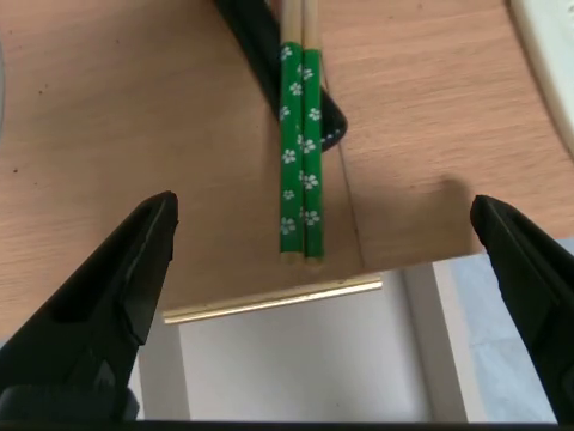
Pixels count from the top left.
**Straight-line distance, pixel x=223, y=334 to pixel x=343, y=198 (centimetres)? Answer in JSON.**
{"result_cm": 42.6}

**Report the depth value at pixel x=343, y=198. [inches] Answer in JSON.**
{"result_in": 5.9}

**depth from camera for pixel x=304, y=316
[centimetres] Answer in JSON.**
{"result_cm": 52.6}

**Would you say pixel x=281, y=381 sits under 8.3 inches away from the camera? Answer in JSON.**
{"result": false}

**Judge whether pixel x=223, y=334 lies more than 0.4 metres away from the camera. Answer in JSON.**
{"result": true}

